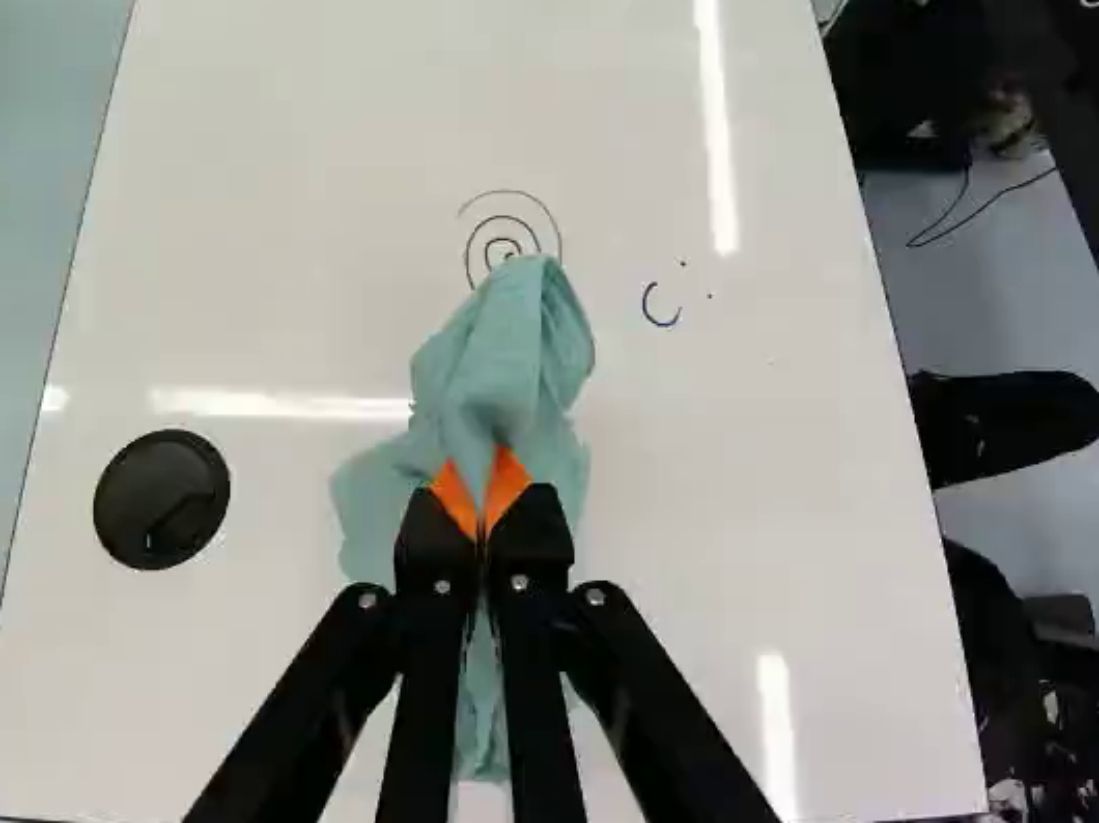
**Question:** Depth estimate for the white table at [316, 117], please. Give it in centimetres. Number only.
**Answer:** 39.3

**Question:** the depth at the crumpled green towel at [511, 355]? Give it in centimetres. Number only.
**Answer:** 19.7

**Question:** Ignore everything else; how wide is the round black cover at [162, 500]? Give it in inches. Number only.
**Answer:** 3.4

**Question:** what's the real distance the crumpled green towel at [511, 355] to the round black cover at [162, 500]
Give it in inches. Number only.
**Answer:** 10.1

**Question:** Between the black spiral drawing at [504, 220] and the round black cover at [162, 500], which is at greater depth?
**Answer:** black spiral drawing

